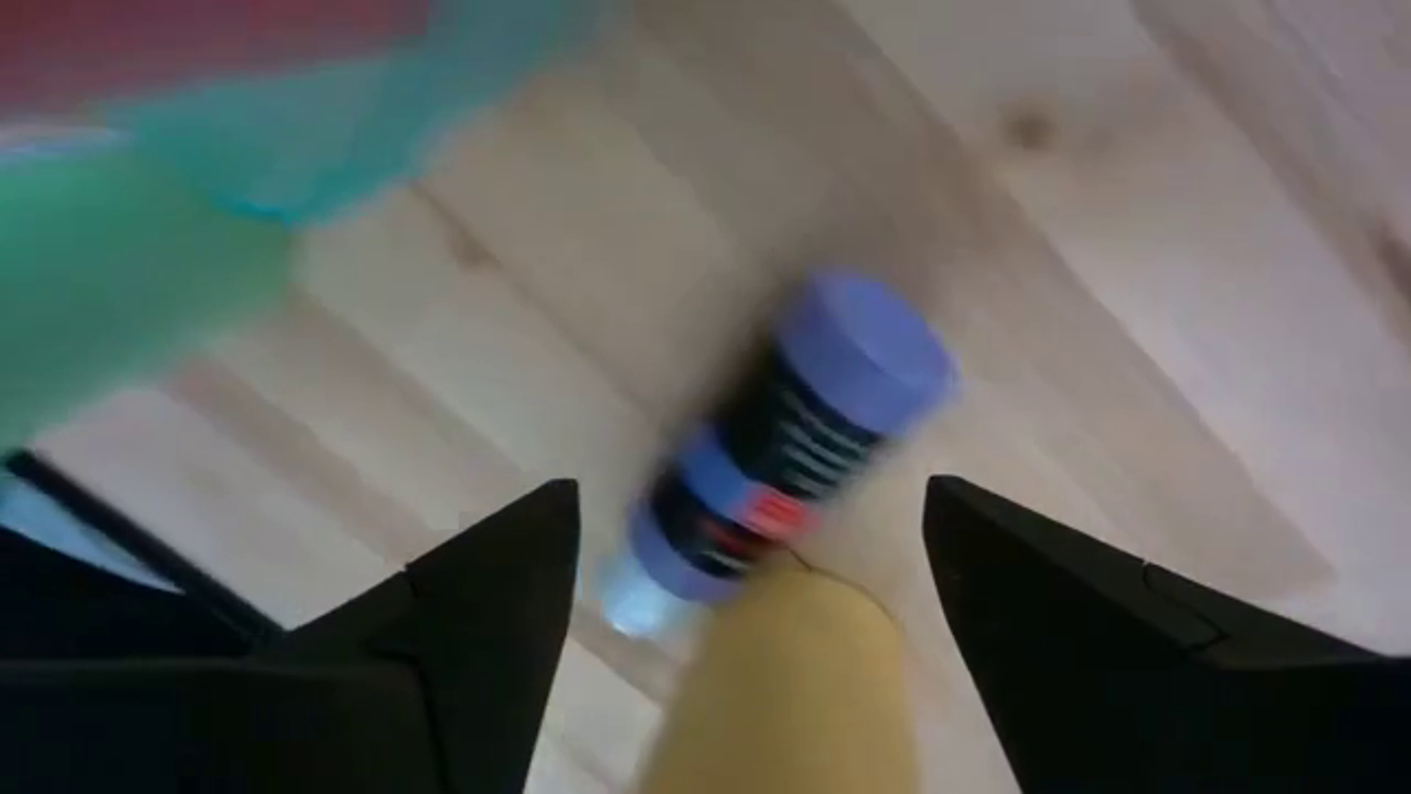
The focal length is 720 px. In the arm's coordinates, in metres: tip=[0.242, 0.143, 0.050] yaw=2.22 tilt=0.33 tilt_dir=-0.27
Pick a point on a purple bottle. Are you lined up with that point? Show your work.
Purple bottle: at (785, 462)
Where the gripper would land: (799, 414)
Gap right in the image ~ -0.001 m
Gap up in the image ~ -0.010 m
Image right, in the arm's axes = (cos(yaw), sin(yaw)) = (cos(2.22), sin(2.22)) = (-0.605, 0.797)
Image up, in the arm's axes = (-sin(yaw), cos(yaw)) = (-0.797, -0.605)
Move = gap right * image right + gap up * image up = -0.001 * (-0.605, 0.797) + (-0.010) * (-0.797, -0.605) = (0.009, 0.005) m
Goal = tip + move = (0.242, 0.143) + (0.009, 0.005) = (0.251, 0.148) m
Distance to move = sqrt(0.009**2 + 0.005**2) = 0.010 m
Lined up (within 0.02 m)? 0.010 < 0.02, so yes
